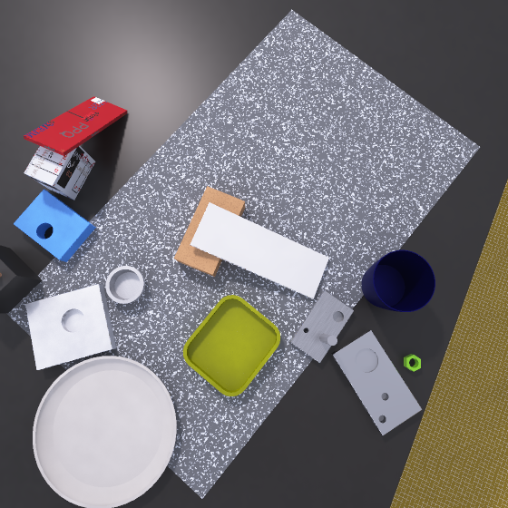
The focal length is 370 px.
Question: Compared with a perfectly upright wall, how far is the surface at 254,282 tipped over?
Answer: Roughly 90 deg

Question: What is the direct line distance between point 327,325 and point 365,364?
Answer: Roughly 71 millimetres

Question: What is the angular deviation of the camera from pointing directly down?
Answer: Roughly 10 deg

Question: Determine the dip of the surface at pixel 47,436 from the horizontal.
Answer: Roughly 23 deg

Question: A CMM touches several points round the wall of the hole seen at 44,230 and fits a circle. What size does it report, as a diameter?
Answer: Roughly 23 millimetres

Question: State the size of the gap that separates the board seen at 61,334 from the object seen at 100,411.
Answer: Roughly 4 millimetres

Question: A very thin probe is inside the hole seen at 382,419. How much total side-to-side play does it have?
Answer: Roughly 10 millimetres

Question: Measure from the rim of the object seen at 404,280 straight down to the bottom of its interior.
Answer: Roughly 71 millimetres

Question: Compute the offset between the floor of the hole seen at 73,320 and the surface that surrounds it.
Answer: Roughly 8 millimetres

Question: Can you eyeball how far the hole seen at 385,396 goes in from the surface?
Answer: Roughly 8 millimetres

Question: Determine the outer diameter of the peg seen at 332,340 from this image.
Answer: Roughly 12 millimetres

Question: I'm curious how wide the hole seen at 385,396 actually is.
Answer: Roughly 10 millimetres

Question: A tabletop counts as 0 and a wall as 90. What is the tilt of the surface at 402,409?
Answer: Roughly 0 deg

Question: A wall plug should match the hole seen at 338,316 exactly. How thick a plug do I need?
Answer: Roughly 15 millimetres

